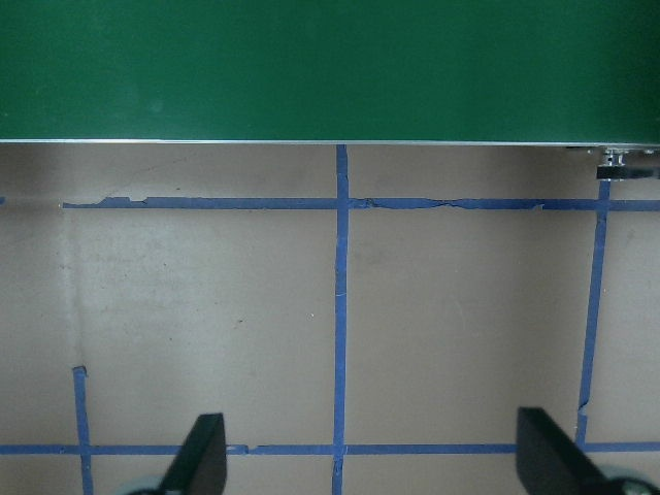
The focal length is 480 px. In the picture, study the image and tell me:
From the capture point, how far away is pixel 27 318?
0.444 m

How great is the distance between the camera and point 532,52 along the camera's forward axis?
348 millimetres

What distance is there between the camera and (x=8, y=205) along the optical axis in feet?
1.405

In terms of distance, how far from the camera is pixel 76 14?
336 mm

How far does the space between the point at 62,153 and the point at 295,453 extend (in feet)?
1.163

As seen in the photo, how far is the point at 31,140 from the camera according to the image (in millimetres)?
348

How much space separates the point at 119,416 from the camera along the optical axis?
1.510 feet

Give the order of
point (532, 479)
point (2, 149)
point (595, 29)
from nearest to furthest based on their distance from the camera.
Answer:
point (532, 479) < point (595, 29) < point (2, 149)

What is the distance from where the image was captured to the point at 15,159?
1.385 feet

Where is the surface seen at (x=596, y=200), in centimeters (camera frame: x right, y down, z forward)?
(24.2, -4.3, 43.9)

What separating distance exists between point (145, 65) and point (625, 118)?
1.165ft

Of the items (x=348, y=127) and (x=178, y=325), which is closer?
(x=348, y=127)

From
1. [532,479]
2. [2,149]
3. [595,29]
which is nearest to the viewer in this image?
[532,479]

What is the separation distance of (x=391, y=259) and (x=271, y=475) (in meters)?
0.246

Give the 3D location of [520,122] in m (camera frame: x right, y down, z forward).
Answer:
(0.138, -0.093, 0.354)

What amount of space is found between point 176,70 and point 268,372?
277 mm

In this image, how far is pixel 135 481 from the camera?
1.545 ft

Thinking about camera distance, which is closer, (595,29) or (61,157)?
(595,29)

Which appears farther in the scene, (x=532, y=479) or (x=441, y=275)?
(x=441, y=275)

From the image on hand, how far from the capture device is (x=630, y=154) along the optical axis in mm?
391

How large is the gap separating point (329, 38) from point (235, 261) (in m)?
0.209

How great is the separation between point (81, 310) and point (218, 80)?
255 mm

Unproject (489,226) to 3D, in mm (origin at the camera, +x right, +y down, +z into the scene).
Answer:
(143, -19, 440)
